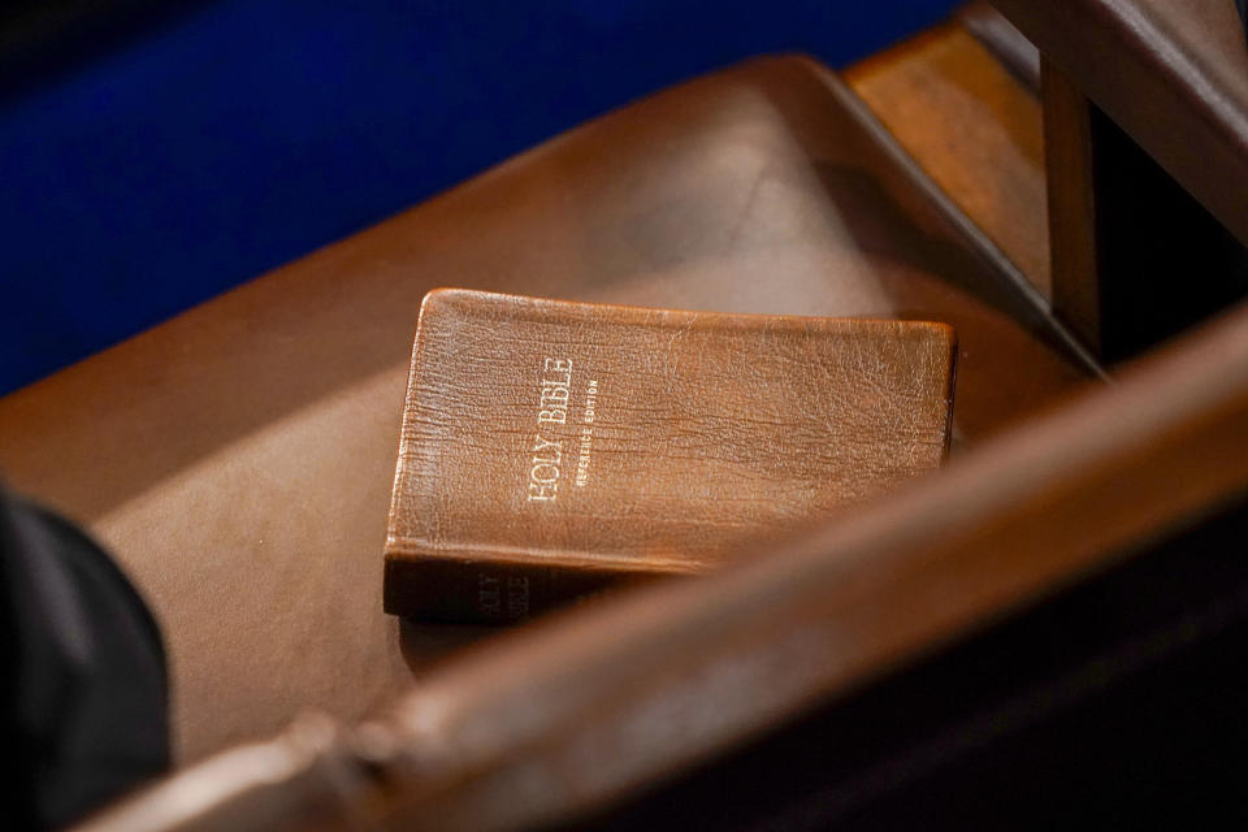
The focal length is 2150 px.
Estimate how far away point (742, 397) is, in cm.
85.9
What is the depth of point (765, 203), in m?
0.971
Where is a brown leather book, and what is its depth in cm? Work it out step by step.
Location: (637, 441)
Opposite edges: (395, 488), (949, 382)
Size in the image = √((949 - 395)² + (488 - 382)²) = 564 px
Actual size ≈ 22.2 cm
Distance from the camera = focal length × actual size / size in the image = 2150 × 22.2 / 564 = 84.6 cm
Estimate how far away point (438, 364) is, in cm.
87.1
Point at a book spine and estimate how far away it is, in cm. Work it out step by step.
Location: (486, 589)
Opposite edges: (385, 592), (655, 576)
Size in the image = √((655 - 385)² + (592 - 576)²) = 270 px
Actual size ≈ 10.4 cm
Distance from the camera = focal length × actual size / size in the image = 2150 × 10.4 / 270 = 82.8 cm
